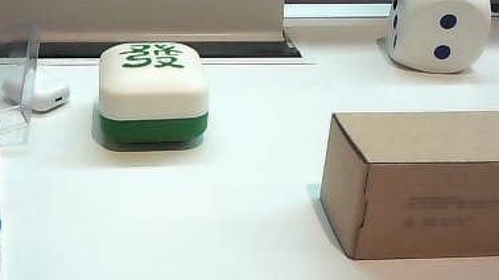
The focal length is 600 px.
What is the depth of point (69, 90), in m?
0.553
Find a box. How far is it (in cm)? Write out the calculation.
Position in the image: (417, 184)
Opposite edges: (446, 112), (449, 255)
Span in the image = sqrt((449 - 446)^2 + (255 - 112)^2) = 143 px
True span ≈ 8.9 cm
Depth = focal length * true span / span in the image = 600 * 8.9 / 143 = 37.3 cm
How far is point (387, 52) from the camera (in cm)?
66.1
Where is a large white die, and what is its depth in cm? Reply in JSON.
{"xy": [440, 16], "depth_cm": 59.5}
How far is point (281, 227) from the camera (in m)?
0.389
